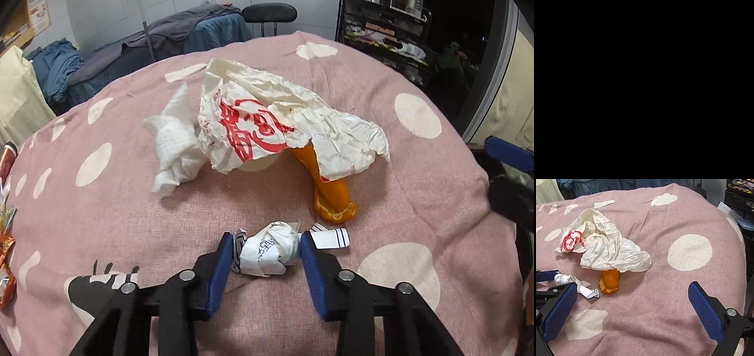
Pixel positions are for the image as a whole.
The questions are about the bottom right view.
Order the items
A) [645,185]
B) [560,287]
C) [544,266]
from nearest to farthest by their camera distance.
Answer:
[560,287] → [544,266] → [645,185]

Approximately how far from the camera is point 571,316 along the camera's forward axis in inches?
7.35

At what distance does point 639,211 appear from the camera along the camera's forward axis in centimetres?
29.6

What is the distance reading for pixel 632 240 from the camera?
26.7 cm

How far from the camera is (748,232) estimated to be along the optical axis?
1.722 ft

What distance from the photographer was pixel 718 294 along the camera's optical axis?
15.4cm

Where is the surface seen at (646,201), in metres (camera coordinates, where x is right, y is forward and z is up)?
(0.007, 0.326, 0.167)

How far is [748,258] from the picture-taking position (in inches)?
29.06

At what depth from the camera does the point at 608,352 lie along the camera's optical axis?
0.428ft

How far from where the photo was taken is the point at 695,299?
10.9 centimetres

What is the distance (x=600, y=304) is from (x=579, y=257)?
0.394 feet

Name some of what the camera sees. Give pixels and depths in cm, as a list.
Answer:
- wad (562, 278): 20.3 cm

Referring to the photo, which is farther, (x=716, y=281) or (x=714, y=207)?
(x=714, y=207)

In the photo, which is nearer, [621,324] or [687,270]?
[621,324]

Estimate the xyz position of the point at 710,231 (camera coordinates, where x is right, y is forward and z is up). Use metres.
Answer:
(0.116, 0.219, 0.058)

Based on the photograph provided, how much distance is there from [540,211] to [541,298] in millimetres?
776

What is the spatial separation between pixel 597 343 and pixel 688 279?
13.7 cm

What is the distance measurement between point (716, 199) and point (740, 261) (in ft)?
3.984
